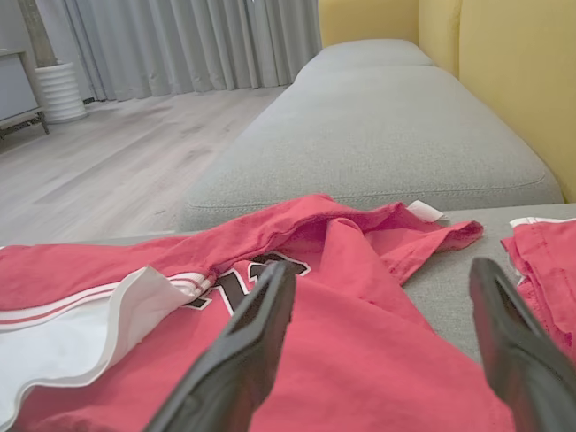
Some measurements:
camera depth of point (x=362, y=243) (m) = 0.296
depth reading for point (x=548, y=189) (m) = 0.542
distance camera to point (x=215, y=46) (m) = 3.661
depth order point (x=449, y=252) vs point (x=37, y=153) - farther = point (x=37, y=153)
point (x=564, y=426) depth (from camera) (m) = 0.057
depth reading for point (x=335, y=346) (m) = 0.225
